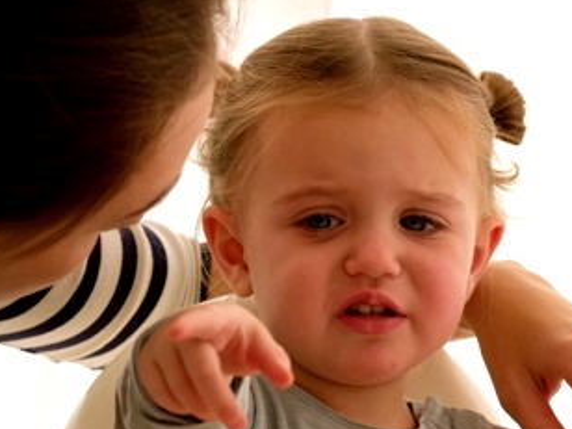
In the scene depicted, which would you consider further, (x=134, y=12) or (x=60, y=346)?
(x=60, y=346)

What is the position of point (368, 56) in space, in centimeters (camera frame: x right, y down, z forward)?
(5, -10, 99)

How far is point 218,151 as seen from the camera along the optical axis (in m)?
1.03

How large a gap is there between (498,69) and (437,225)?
76 cm

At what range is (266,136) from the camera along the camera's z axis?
3.21ft

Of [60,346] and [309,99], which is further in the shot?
[60,346]

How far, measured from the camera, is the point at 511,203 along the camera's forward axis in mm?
1733

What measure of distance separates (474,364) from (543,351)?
772mm

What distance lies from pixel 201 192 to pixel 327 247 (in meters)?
0.85

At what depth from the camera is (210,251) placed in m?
1.12

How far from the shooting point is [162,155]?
79 cm

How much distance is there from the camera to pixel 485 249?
1035 mm

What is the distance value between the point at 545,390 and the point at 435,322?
0.36 ft

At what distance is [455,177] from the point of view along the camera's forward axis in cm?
97

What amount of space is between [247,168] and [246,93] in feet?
0.19

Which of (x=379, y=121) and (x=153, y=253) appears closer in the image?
(x=379, y=121)

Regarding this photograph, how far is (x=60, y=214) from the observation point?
78cm

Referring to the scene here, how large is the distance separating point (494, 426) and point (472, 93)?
216 millimetres

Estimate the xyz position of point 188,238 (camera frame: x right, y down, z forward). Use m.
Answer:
(-0.07, 0.02, 1.21)

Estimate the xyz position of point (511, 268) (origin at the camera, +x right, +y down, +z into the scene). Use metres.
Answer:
(0.16, 0.04, 1.13)

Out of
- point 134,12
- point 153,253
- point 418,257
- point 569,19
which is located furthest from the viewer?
point 569,19

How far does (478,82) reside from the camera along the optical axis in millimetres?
1047

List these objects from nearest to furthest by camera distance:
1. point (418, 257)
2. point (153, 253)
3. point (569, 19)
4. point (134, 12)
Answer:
1. point (134, 12)
2. point (418, 257)
3. point (153, 253)
4. point (569, 19)
